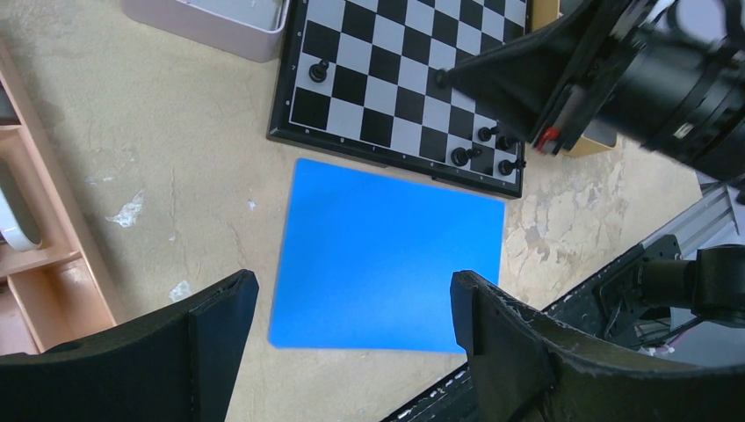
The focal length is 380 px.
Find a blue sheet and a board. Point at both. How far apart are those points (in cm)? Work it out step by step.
Blue sheet: at (384, 233), depth ≈ 35.6 cm
Board: at (376, 114), depth ≈ 34.9 cm
Gap in the image plane ≈ 11.0 cm
Depth gap = 35.6 − 34.9 = 0.7 cm
Distance = √(gap in the image plane² + depth gap²) = √(11.0² + 0.7²) = 11.0 cm
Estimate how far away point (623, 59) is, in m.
0.179
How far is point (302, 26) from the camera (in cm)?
32.5
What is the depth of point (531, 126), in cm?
24.5
